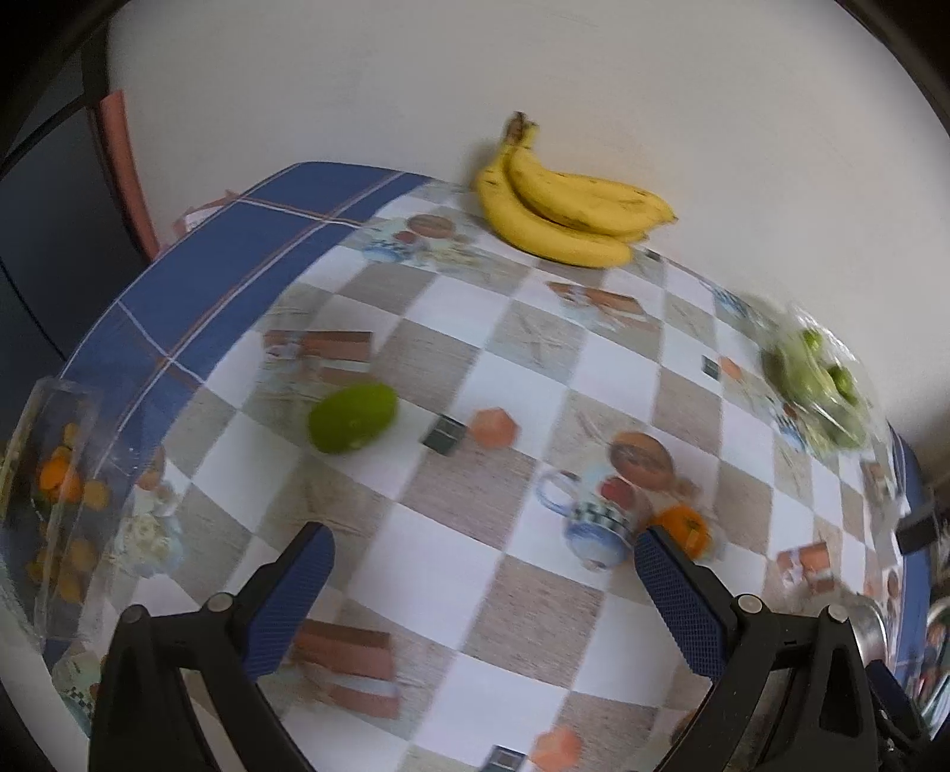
Would pulling the loose green oval fruit at pixel (352, 417) toward the small orange mandarin at pixel (683, 527) mean dragging it to the left in the image? no
Answer true or false: the loose green oval fruit at pixel (352, 417) is to the right of the small orange mandarin at pixel (683, 527). false
